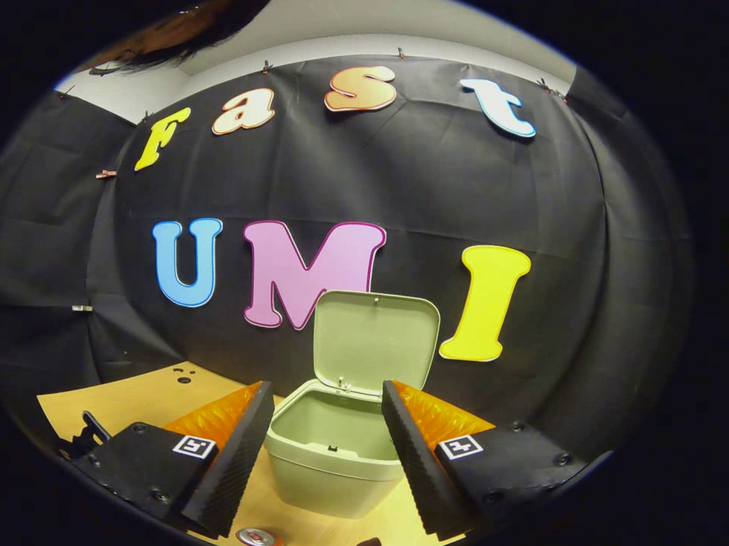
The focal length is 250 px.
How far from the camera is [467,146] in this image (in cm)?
45.4

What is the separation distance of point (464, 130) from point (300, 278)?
1.844ft

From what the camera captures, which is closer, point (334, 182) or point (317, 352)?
point (317, 352)

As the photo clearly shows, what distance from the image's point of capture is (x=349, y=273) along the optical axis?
0.523 meters

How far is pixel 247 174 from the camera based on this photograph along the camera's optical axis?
1.788 feet

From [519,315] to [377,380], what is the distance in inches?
14.02

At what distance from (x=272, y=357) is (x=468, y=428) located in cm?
63.3

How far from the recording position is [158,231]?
572 mm

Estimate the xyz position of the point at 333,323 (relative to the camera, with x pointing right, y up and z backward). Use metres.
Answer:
(-0.046, -0.088, -0.369)

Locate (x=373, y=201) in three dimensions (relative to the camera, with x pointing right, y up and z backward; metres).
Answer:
(0.023, 0.173, -0.504)

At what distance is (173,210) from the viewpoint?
1.905 feet

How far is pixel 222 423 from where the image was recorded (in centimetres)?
7.6

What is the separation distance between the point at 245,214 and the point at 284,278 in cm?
21.8

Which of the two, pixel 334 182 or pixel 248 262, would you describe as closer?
pixel 334 182

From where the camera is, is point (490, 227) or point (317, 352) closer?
point (317, 352)

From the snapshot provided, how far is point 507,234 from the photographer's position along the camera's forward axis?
45.7 cm

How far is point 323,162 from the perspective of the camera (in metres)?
0.513
